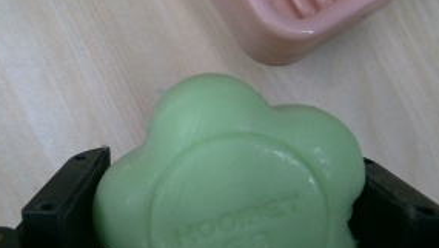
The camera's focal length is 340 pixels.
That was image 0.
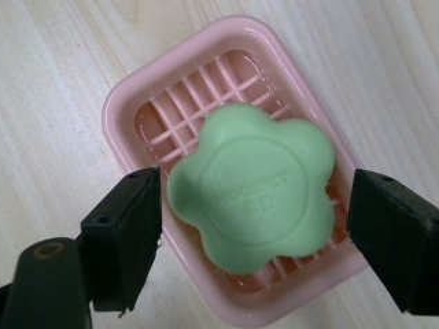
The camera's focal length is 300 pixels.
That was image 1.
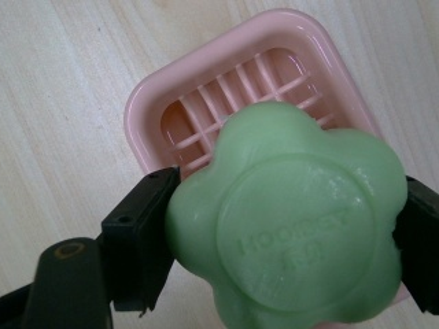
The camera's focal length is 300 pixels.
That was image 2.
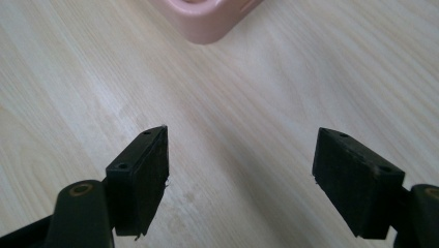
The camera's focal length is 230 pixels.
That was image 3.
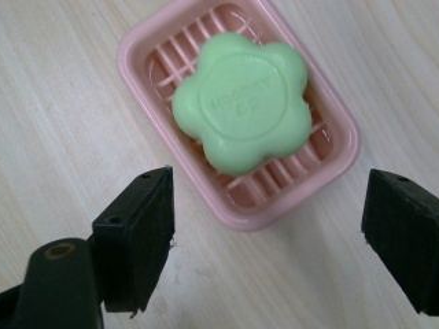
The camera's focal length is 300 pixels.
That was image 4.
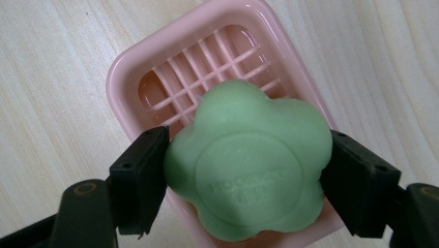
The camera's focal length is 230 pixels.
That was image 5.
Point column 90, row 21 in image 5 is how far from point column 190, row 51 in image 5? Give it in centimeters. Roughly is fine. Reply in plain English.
Looks like 7 centimeters.
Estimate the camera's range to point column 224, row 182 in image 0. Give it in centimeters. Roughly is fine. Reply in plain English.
It's 7 centimeters away.
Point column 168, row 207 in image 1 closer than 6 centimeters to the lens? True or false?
False.
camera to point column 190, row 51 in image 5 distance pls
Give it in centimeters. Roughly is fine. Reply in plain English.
11 centimeters from the camera.
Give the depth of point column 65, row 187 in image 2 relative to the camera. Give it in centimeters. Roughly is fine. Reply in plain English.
Roughly 15 centimeters from the viewpoint.
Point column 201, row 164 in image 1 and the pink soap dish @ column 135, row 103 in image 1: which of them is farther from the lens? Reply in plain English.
That's the pink soap dish @ column 135, row 103 in image 1.
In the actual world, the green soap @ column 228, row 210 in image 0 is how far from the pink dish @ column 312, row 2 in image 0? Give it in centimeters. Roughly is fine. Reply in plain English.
My estimate is 11 centimeters.
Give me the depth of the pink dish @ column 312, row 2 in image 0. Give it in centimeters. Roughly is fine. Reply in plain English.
Depth: 15 centimeters.
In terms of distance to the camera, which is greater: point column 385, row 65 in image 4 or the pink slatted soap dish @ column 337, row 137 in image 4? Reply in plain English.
Point column 385, row 65 in image 4 is the more distant one.
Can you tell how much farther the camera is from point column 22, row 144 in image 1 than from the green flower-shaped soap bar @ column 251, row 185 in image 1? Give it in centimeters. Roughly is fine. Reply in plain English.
That's about 6 centimeters.
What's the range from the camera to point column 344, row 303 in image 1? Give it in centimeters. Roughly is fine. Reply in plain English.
16 centimeters or so.
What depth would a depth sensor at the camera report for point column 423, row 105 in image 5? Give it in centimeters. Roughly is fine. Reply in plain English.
Approximately 13 centimeters.
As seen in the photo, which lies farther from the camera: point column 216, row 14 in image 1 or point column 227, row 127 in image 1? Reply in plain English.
Point column 216, row 14 in image 1 lies farther out.
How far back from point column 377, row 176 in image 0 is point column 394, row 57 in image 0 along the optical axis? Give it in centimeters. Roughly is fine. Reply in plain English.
About 9 centimeters further away.
